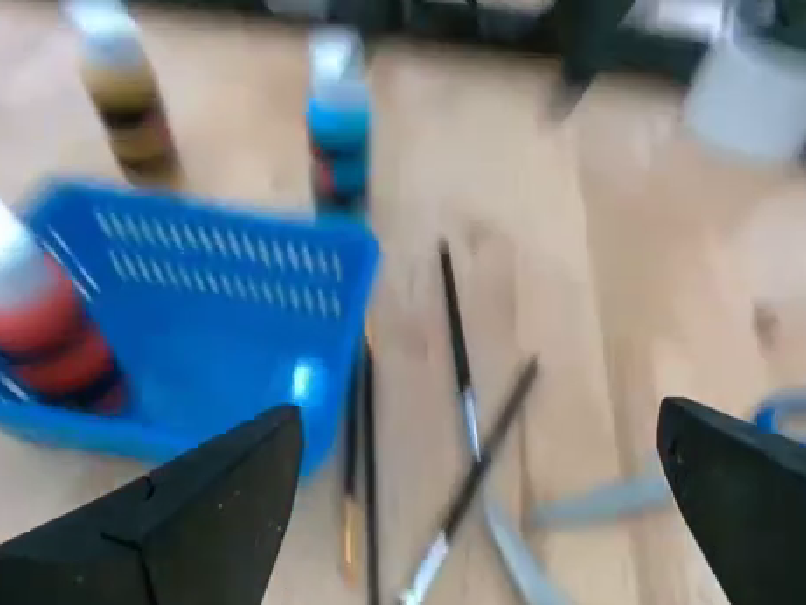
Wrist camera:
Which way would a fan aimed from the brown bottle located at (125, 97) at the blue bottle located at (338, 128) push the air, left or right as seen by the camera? right
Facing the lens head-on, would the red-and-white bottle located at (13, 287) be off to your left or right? right
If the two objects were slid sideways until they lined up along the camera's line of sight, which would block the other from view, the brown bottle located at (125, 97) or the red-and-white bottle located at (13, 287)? the red-and-white bottle
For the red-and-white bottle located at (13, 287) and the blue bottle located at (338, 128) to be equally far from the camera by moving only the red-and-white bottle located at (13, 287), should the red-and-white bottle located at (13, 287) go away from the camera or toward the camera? away from the camera
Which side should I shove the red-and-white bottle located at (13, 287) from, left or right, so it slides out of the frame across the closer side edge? right
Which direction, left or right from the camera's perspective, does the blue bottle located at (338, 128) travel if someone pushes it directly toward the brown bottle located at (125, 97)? left
